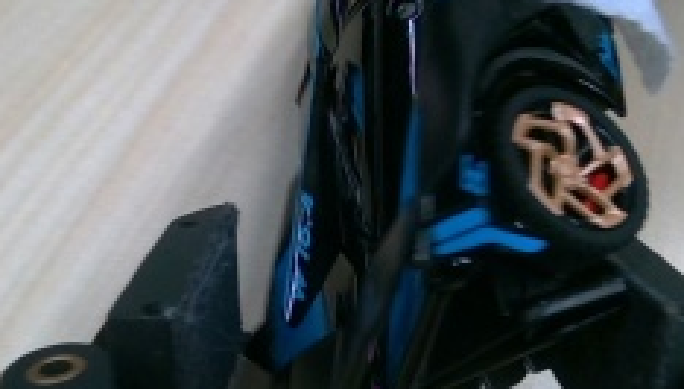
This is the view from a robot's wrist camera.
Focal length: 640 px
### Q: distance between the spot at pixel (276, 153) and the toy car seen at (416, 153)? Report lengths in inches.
3.1 in

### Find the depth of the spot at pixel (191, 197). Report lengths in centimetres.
14.5 cm

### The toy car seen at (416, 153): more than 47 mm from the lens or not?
Yep

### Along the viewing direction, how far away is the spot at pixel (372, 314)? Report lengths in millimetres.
78 mm

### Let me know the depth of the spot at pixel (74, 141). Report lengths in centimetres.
15.1 cm

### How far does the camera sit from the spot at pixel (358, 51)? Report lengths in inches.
3.8 in

